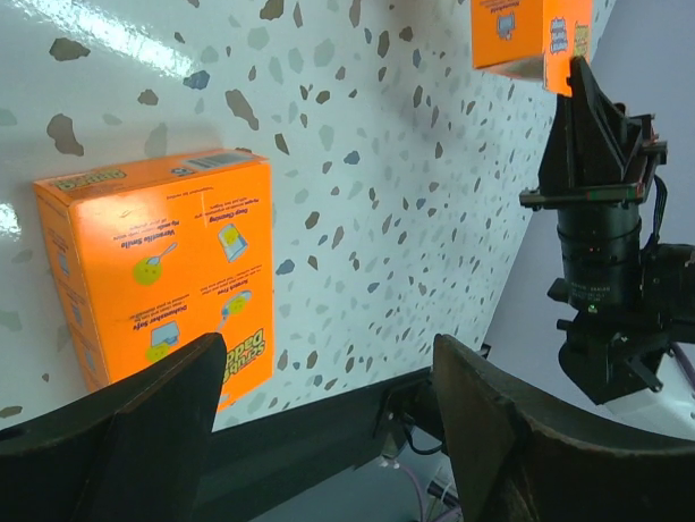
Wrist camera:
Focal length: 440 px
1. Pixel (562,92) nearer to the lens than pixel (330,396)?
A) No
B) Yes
B) Yes
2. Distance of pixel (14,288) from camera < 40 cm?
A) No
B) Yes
B) Yes
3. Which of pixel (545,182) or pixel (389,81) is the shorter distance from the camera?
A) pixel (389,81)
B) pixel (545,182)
B) pixel (545,182)
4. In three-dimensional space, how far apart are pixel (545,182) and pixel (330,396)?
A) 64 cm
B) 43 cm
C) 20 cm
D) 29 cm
D) 29 cm
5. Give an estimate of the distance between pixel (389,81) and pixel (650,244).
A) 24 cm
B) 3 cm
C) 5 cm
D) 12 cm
A) 24 cm
